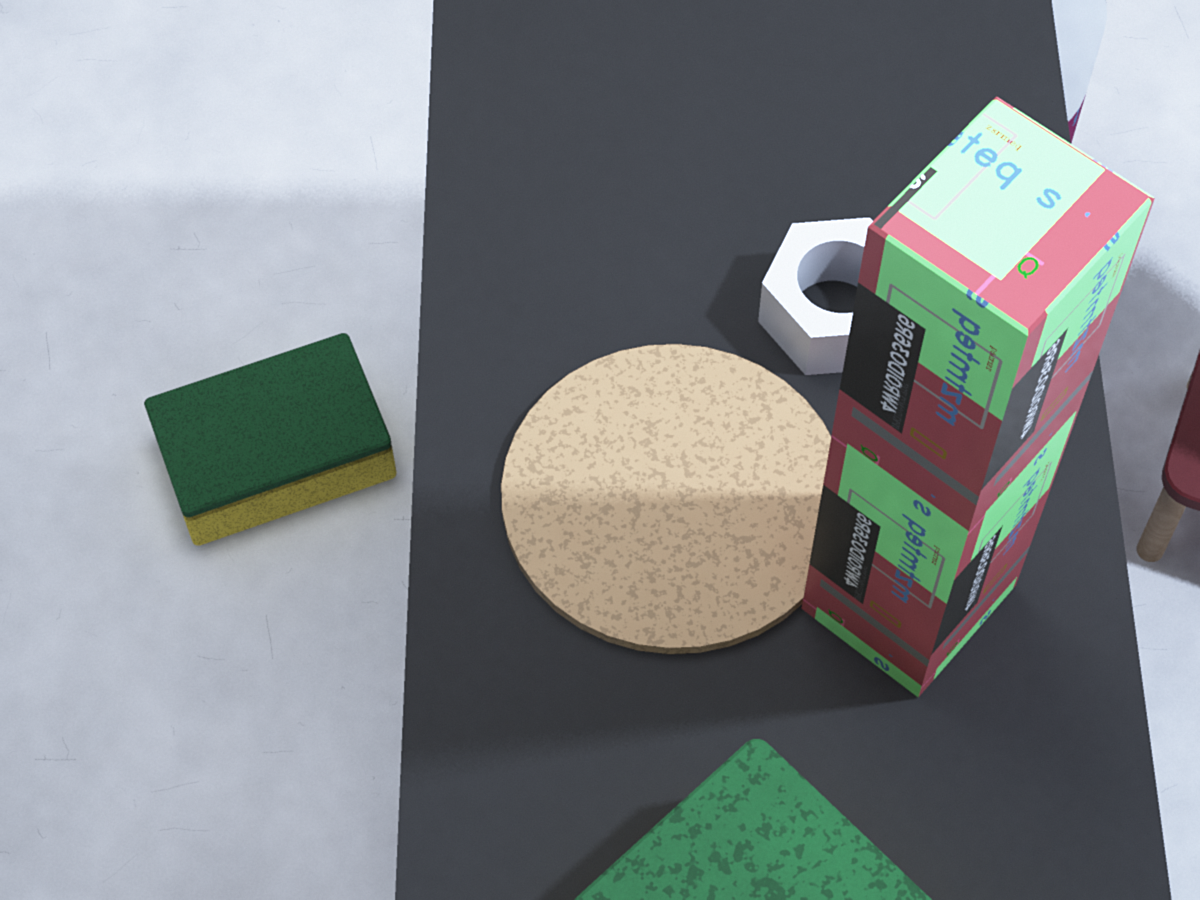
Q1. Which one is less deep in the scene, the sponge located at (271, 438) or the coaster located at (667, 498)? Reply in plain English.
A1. Pretty sure it's the coaster.

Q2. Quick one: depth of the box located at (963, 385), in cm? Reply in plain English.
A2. Depth: 46.2 cm.

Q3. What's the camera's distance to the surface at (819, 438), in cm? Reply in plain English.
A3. Maybe 62.2 cm.

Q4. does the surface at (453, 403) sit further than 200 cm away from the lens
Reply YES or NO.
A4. NO

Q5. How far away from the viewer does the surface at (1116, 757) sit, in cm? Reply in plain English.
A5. It's 57.9 cm away.

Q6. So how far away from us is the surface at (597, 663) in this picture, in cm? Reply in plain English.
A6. Roughly 59.3 cm.

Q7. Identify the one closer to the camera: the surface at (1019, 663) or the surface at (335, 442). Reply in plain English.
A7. It looks like the surface at (1019, 663) is nearer.

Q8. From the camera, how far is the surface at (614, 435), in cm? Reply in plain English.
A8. It's 62.2 cm away.

